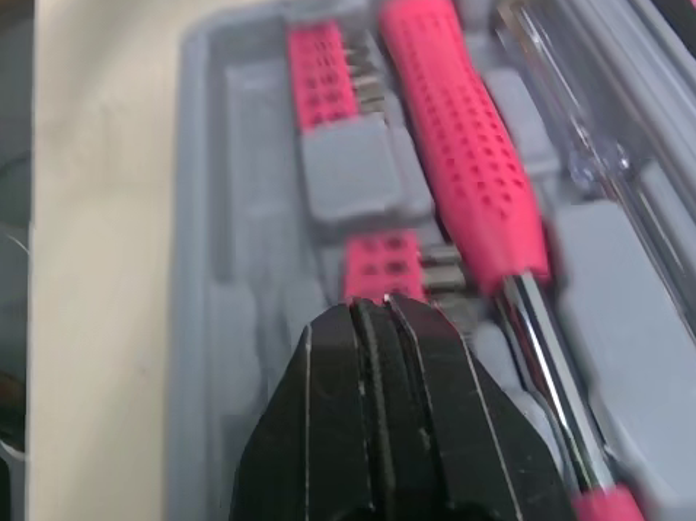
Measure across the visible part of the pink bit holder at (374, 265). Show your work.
Real span ≈ 1.6 cm
Endpoints: (345, 265), (420, 265)
Span in the image = 420 - 345 = 75 px
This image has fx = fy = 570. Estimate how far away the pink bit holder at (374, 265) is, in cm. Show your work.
Distance = focal length × real span / span in the image = 570 × 1.6 / 75 = 12.2 cm
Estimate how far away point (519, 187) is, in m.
0.128
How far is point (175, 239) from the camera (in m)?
0.130
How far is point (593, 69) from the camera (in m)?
0.151
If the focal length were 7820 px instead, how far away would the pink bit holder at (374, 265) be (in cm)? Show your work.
Distance = focal length × real span / span in the image = 7820 × 1.6 / 75 = 166.8 cm
